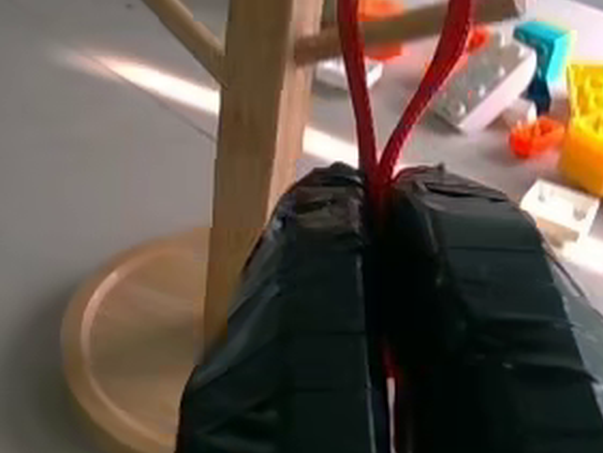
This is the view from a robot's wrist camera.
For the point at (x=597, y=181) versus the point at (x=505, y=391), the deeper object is the point at (x=597, y=181).
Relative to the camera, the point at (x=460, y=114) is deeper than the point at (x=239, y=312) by 40 centimeters.
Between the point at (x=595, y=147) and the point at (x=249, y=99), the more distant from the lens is the point at (x=595, y=147).
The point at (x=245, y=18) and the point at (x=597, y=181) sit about 28 centimeters from each other.
